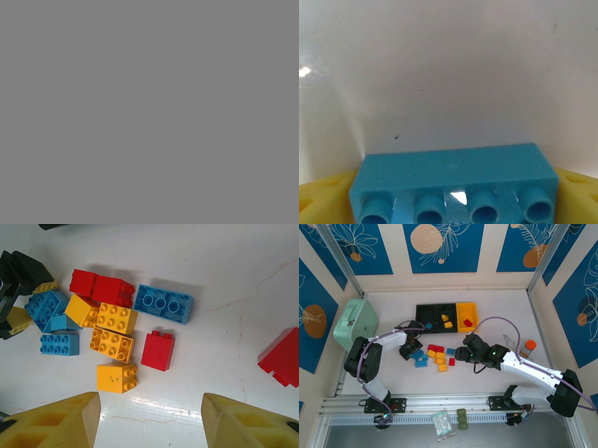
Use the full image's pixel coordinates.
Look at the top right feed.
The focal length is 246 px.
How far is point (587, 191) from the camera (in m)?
0.071
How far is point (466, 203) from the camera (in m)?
0.074
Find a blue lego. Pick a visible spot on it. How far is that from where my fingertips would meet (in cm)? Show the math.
Where the fingertips would meet: at (452, 180), depth: about 9.4 cm
Blue lego: at (454, 168), depth: about 7.9 cm
Forward = object depth - fingertip depth = 7.9 - 9.4 = -1.5 cm
Right of the fingertips: about 0.0 cm
Down from the fingertips: about -0.9 cm
Distance = sqrt(forward^2 + right^2 + down^2) = sqrt((-1.5)^2 + 0.0^2 + (-0.9)^2) = 1.7 cm
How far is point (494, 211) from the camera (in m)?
0.073
